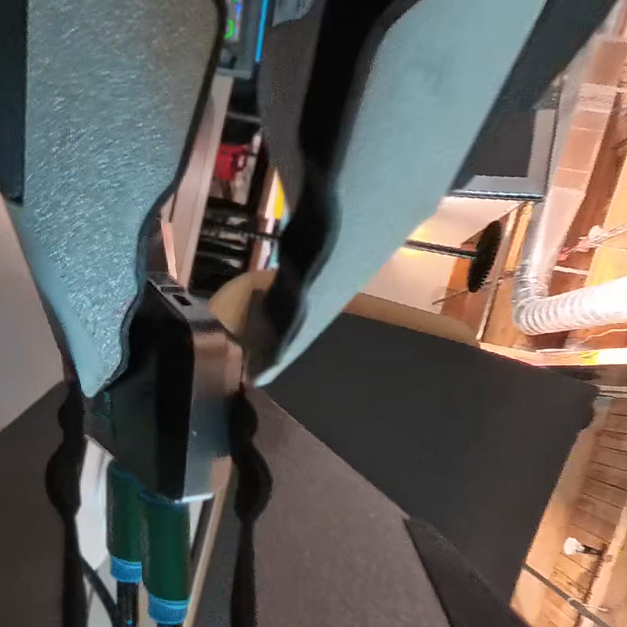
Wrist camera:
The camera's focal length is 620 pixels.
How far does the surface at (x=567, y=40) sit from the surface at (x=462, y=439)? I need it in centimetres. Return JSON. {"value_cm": 43.1}
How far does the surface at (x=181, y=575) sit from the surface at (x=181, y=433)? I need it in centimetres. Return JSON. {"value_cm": 3.5}
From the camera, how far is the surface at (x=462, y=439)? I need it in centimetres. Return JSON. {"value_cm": 51.4}
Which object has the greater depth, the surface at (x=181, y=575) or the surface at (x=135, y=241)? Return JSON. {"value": "surface at (x=181, y=575)"}
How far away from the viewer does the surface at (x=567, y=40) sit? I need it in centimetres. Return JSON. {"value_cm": 11.5}
